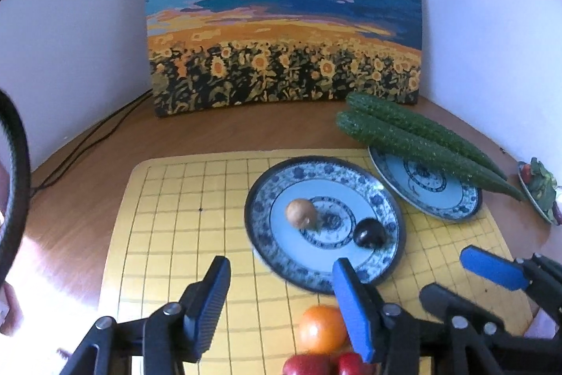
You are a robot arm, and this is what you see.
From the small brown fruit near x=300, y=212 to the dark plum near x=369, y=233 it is 6.0 cm.
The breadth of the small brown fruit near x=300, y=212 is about 2.8 cm.
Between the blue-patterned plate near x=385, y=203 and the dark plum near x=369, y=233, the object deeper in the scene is the blue-patterned plate.
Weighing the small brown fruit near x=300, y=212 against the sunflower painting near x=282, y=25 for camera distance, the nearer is the small brown fruit.
